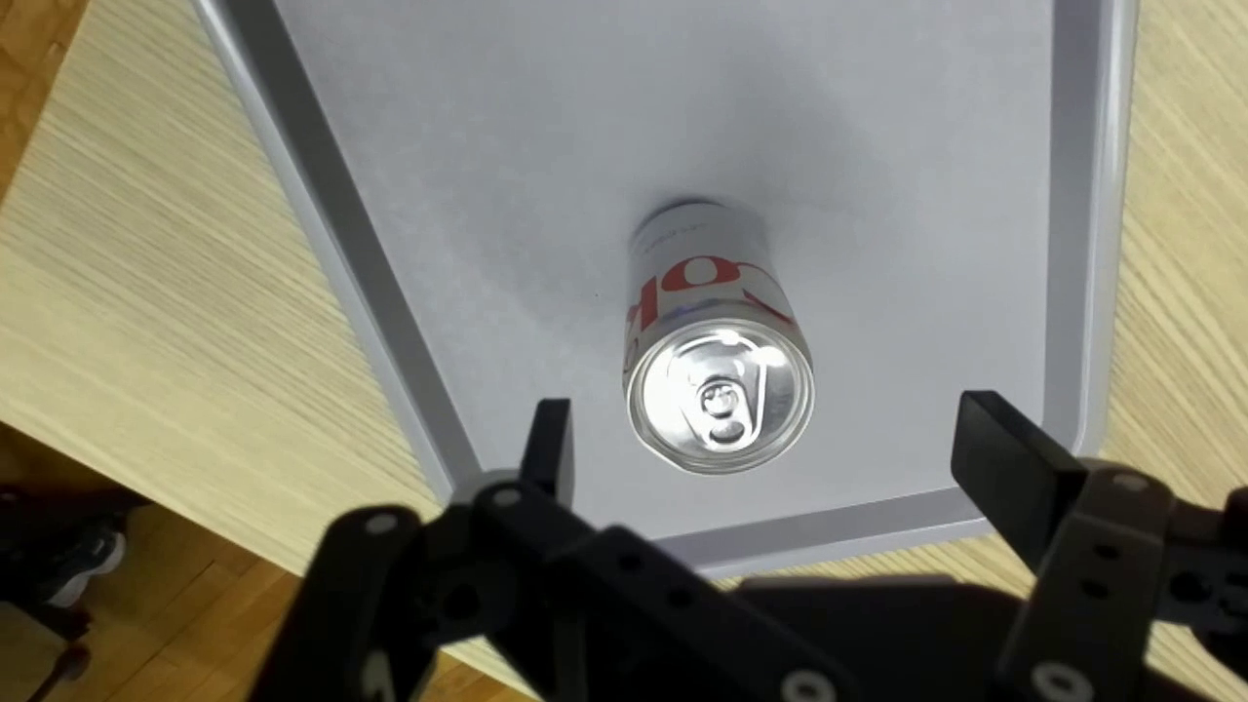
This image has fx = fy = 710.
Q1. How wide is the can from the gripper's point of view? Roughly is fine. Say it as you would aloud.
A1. Two inches.

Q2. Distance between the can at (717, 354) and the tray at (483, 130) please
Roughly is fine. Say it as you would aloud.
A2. Five inches.

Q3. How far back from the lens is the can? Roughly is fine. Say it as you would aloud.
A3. Eight inches.

